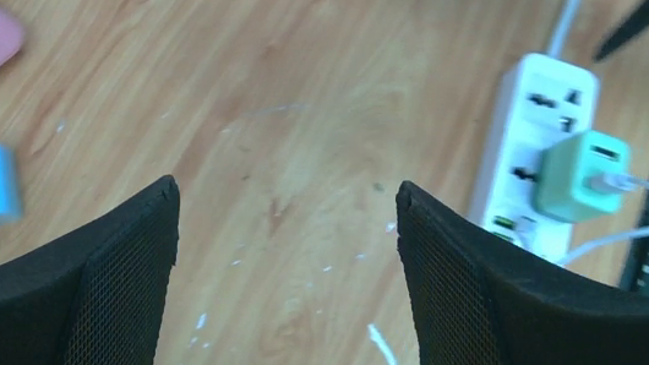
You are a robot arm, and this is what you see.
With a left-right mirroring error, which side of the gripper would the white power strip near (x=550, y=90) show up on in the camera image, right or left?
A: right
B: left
B
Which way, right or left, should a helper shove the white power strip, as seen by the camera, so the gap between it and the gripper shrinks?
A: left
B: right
A
